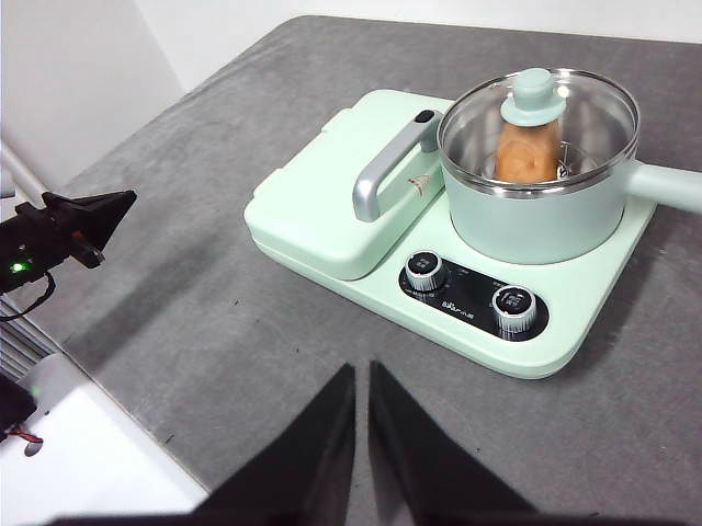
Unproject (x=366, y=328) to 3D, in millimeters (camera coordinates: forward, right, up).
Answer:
(490, 7, -66)

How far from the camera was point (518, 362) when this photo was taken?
37.4 cm

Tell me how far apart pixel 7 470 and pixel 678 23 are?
0.946 m

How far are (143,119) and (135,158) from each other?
0.828 m

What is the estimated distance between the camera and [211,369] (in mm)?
505

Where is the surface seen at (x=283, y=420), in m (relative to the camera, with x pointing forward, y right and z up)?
(0.449, -0.069, -0.144)

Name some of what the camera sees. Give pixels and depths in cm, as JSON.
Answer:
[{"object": "potato", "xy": [527, 155], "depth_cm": 40.0}, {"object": "small steamer", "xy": [538, 213], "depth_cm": 37.8}, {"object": "lid", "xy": [538, 121], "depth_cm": 38.0}]

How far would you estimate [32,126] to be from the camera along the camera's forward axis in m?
1.314

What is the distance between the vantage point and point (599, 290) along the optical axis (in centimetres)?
39.4

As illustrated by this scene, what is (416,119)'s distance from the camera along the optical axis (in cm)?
48.1

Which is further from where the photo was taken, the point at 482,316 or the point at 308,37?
the point at 308,37

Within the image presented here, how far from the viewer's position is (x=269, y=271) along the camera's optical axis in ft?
1.892

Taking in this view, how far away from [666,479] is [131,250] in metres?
0.633

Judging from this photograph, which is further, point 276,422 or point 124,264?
point 124,264

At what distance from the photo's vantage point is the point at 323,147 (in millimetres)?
561

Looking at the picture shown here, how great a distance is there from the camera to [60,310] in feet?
2.035

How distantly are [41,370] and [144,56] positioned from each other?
3.988 ft

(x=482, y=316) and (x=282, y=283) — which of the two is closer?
(x=482, y=316)
